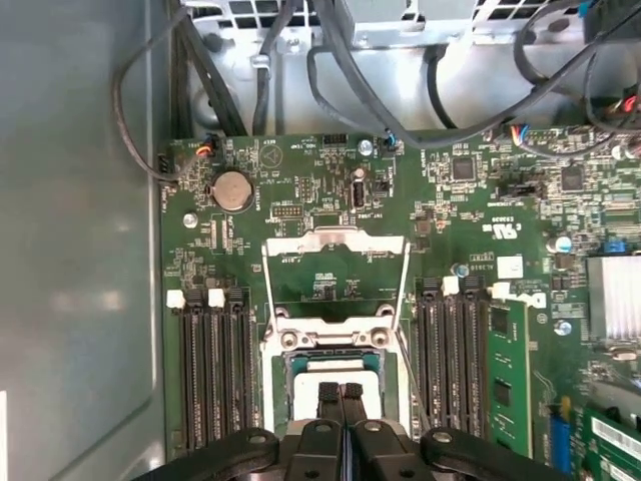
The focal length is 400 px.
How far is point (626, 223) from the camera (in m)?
0.209
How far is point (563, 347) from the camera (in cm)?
20.7
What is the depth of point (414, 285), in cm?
20.9
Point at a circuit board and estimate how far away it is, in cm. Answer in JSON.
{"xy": [459, 245], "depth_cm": 21.0}
